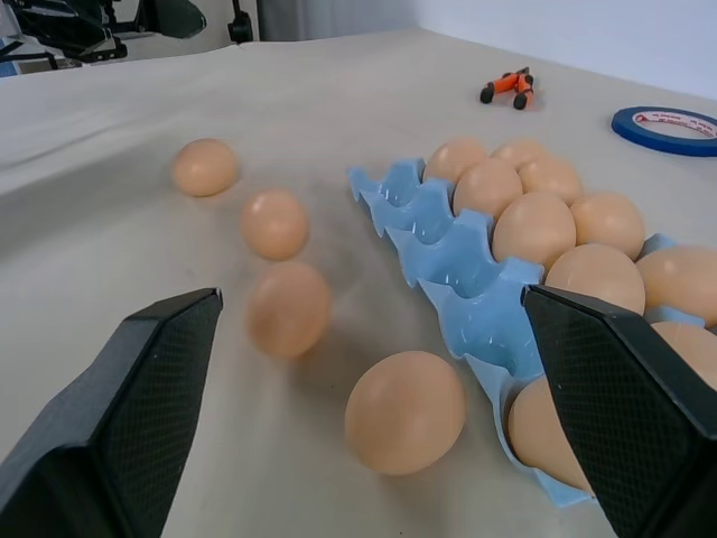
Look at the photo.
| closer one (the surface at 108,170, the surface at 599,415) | surface at 599,415 |
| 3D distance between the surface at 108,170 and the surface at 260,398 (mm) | 285 |
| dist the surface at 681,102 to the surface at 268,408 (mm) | 605 |
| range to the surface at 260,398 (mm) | 192 |
